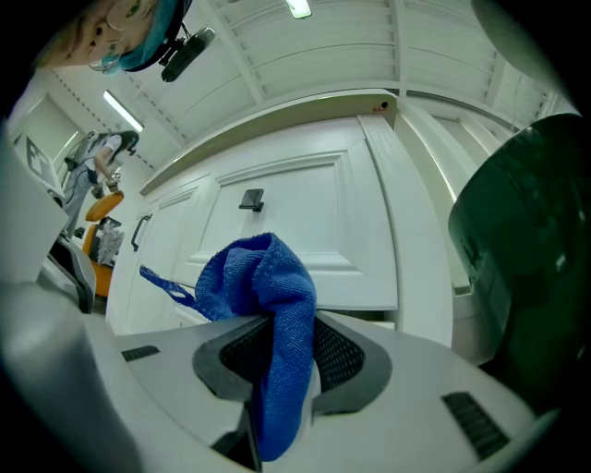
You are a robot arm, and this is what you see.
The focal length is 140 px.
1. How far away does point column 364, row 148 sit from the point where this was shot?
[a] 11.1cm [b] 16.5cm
b
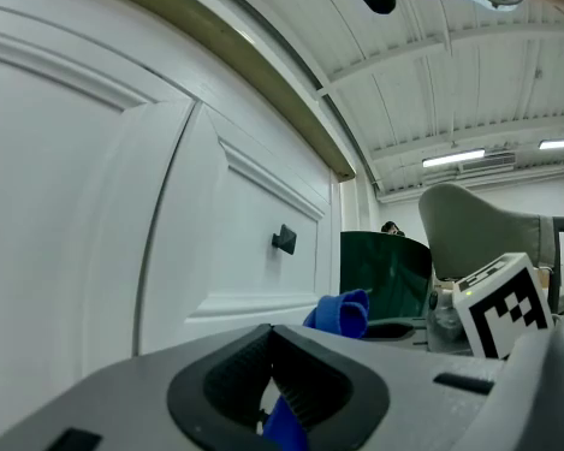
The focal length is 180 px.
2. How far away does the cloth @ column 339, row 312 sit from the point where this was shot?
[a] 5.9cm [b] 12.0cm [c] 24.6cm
b
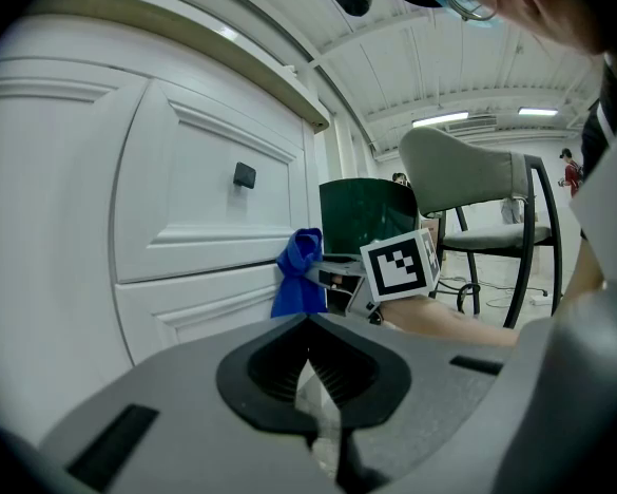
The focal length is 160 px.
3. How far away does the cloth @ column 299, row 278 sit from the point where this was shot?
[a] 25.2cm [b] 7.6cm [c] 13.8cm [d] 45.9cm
a
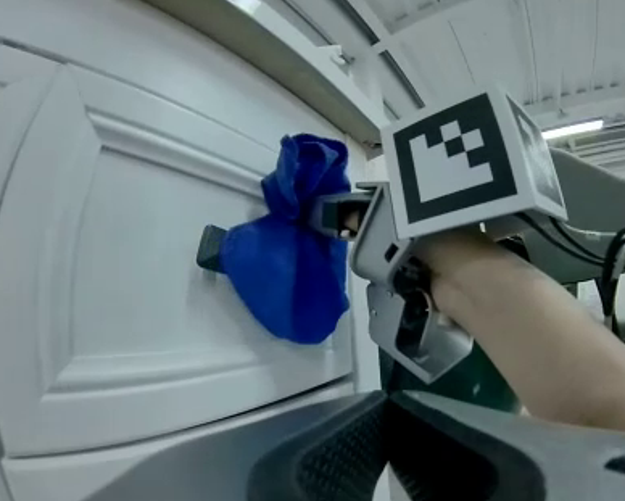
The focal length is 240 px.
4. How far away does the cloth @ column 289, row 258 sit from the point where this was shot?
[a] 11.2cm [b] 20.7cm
b
